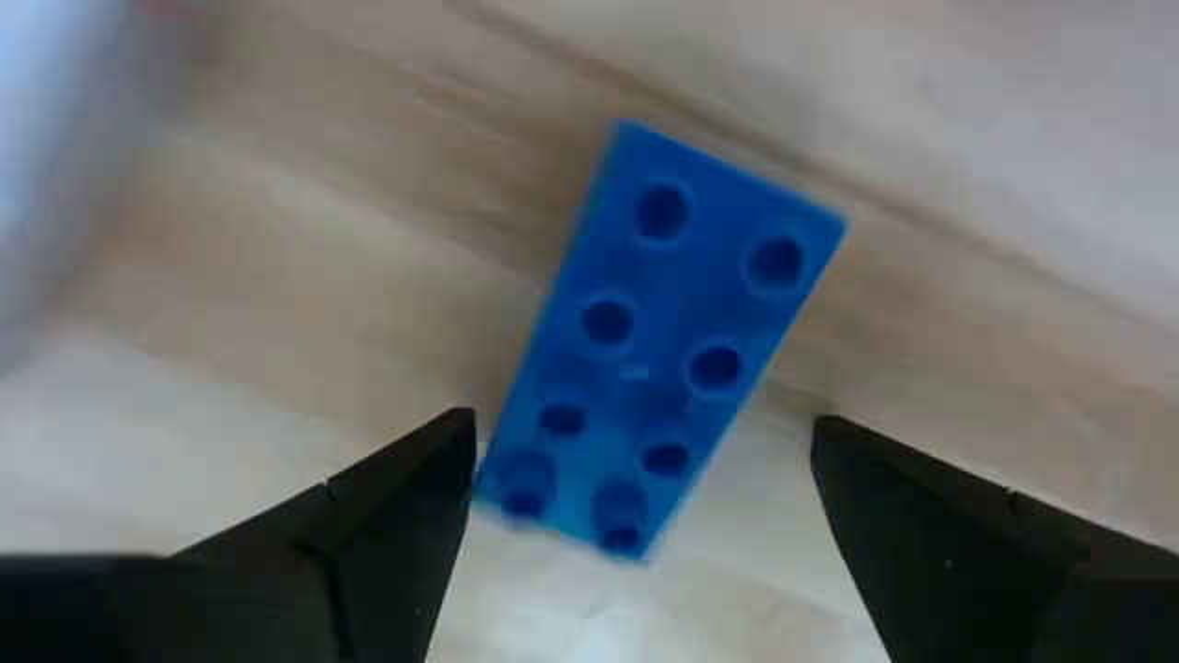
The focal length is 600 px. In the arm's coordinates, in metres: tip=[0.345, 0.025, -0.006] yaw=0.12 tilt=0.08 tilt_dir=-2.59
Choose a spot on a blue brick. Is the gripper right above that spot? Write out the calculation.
Blue brick: at (654, 341)
Where the gripper would land: (647, 435)
Offset right in the image ~ 0.000 m
Offset up in the image ~ 0.022 m
Image right, in the arm's axes = (cos(yaw), sin(yaw)) = (cos(0.12), sin(0.12)) = (0.993, 0.120)
Image up, in the arm's axes = (-sin(yaw), cos(yaw)) = (-0.120, 0.993)
Move = offset right * image right + offset up * image up = 0.000 * (0.993, 0.120) + 0.022 * (-0.120, 0.993) = (-0.003, 0.022) m
Goal = tip + move = (0.345, 0.025) + (-0.003, 0.022) = (0.342, 0.047) m
Distance to move = sqrt((-0.003)**2 + 0.022**2) = 0.022 m
Lined up (within 0.02 m)? 0.022 >= 0.02, so no
